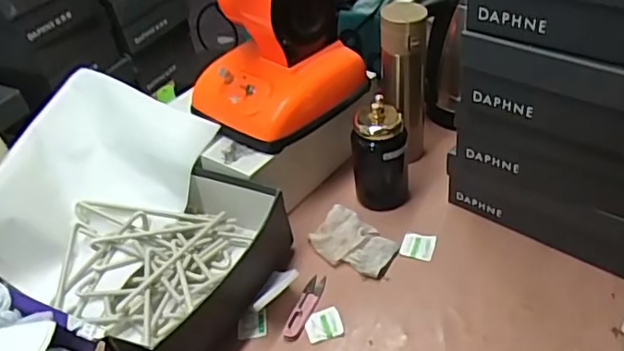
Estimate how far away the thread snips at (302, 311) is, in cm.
73.9
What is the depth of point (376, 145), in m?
0.791
